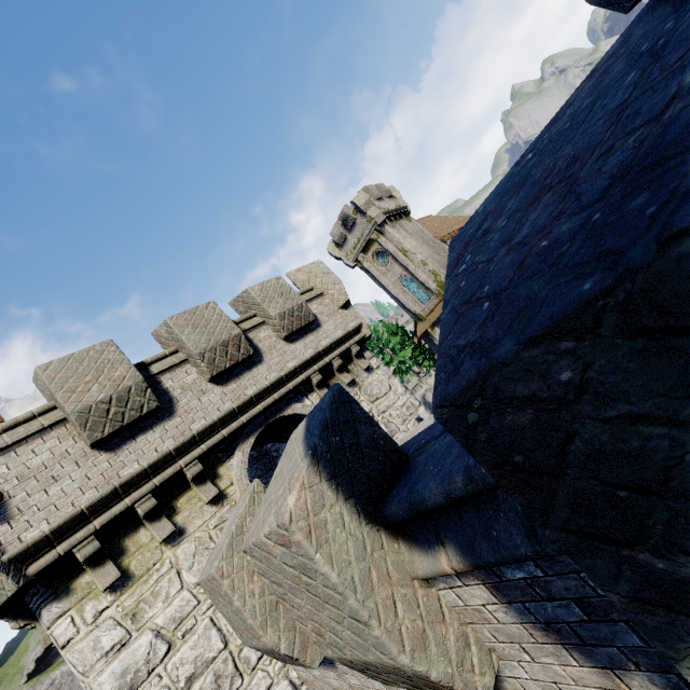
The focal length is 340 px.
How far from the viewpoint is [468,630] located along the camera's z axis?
2.47 meters

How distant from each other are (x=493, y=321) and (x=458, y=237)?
3.40 ft

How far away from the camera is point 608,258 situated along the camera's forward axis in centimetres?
79

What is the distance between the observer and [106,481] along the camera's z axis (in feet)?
20.7

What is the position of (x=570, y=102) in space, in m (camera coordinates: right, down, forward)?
(0.97, -1.04, 1.49)

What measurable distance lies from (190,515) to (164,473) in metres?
1.01

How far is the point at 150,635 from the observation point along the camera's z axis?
5.74 meters

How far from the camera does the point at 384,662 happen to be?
234cm

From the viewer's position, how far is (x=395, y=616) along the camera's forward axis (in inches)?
91.0

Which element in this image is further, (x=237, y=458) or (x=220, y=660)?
(x=237, y=458)

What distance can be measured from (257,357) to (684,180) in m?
9.15

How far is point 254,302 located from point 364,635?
8765mm

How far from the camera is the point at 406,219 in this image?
38062 mm

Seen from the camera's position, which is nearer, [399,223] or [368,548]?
[368,548]

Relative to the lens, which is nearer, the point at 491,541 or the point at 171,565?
the point at 491,541

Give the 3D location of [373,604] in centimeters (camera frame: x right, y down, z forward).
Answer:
(19, 172, 229)

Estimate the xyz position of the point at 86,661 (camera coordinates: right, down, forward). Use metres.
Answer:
(-3.99, 4.89, 5.34)

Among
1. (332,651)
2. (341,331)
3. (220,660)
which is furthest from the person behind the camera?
(341,331)

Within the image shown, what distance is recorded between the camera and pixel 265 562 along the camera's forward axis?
2945 millimetres

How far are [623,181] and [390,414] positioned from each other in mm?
10311

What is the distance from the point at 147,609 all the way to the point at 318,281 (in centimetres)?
948

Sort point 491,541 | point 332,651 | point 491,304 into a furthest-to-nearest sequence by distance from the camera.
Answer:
point 332,651, point 491,541, point 491,304

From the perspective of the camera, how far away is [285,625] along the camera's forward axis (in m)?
4.45
